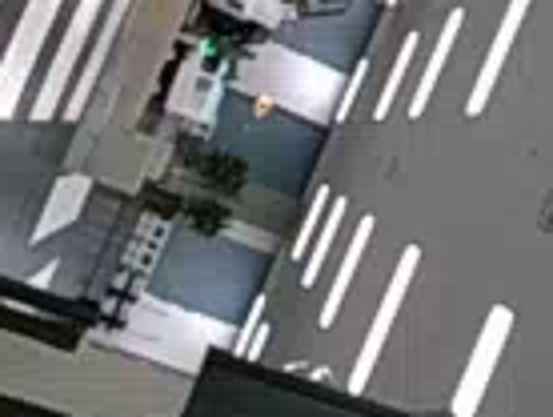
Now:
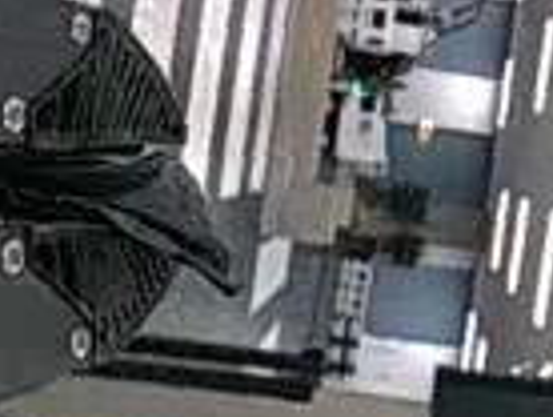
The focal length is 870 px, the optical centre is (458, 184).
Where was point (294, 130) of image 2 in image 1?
[128, 70]
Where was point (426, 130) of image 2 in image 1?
[264, 105]
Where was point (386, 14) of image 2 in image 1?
out of view
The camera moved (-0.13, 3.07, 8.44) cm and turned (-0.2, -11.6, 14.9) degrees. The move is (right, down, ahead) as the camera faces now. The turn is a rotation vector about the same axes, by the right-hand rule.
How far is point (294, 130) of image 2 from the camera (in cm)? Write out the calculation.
In image 1: (128, 70)
Lens distortion: small
Without the rotation = (128, 70) rotated by (0.2, 11.6, -14.9) degrees = (298, 135)
Parallax in y = 135 - 130 = 5 px, too small to triangulate
Estimated depth ~ 703.6 cm
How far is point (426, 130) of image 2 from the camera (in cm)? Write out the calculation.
In image 1: (264, 105)
Lens distortion: small
Without the rotation = (264, 105) rotated by (0.2, 11.6, -14.9) degrees = (428, 133)
Parallax in y = 133 - 130 = 3 px, too small to triangulate
Estimated depth ~ 1180.6 cm
